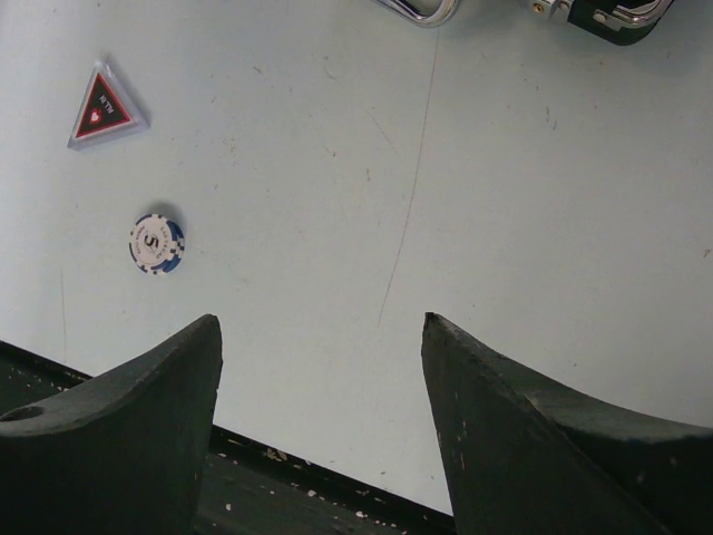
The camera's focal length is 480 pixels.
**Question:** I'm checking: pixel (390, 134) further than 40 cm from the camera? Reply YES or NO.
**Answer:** NO

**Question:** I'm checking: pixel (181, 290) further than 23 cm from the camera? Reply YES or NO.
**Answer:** YES

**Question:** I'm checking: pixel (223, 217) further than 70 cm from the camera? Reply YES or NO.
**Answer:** NO

